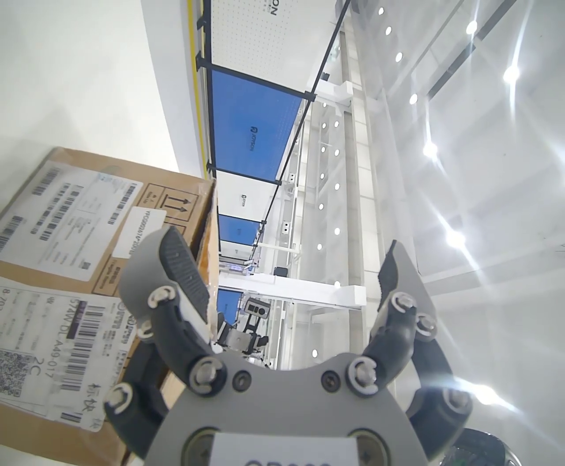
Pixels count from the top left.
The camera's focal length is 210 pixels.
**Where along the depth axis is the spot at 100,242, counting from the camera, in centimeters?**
It's 16.9 cm away.

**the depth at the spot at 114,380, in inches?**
It's about 5.3 in away.

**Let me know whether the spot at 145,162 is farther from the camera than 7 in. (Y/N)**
Y

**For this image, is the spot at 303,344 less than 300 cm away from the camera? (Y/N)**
N

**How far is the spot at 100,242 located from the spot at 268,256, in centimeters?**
Roughly 652.5 cm in a straight line.

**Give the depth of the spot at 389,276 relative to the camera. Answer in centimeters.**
10.3 cm from the camera.

